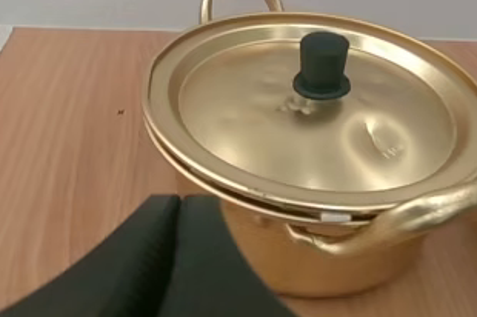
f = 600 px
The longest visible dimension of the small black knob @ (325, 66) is 3 cm.
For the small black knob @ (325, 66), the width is 2 cm.
